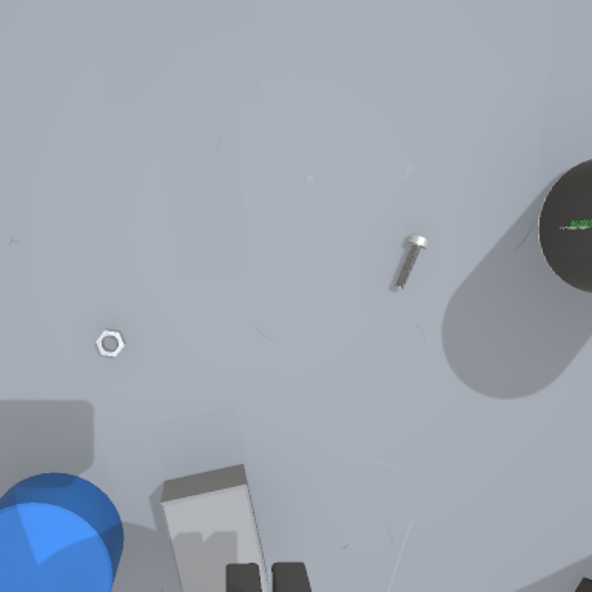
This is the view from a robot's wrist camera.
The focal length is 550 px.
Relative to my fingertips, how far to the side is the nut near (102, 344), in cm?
left: 5.9 cm
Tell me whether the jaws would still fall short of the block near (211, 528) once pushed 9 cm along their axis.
no
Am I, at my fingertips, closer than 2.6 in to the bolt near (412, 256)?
no
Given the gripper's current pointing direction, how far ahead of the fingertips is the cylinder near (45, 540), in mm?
~42 mm
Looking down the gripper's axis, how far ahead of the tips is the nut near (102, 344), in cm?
~6.7 cm
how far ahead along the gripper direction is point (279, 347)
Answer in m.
~0.072 m
